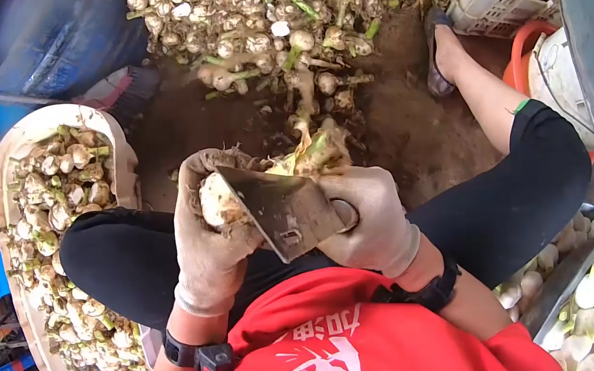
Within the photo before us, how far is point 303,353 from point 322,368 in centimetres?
2.7

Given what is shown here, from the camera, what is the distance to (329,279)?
0.35 m

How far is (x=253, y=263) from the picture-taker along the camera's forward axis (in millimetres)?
419

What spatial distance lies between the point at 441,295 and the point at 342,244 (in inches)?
4.86

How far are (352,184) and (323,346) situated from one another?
0.15m

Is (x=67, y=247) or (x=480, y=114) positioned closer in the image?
(x=67, y=247)

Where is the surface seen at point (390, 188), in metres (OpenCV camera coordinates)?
(0.076, 0.003, 0.229)

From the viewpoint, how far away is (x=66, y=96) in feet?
1.78

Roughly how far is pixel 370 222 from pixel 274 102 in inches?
21.23

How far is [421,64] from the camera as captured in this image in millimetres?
653

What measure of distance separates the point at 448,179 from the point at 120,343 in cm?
87.2

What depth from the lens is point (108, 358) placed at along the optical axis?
1.710 ft

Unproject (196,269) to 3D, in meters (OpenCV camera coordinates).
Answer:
(-0.079, 0.068, 0.216)

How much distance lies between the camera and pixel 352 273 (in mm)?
353

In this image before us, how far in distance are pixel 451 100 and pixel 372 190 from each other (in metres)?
0.59

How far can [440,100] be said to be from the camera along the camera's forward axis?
65.1 cm

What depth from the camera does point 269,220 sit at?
0.12m

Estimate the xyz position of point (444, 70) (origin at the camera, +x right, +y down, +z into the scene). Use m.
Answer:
(0.350, -0.263, 0.572)

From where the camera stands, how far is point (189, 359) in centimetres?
25.1
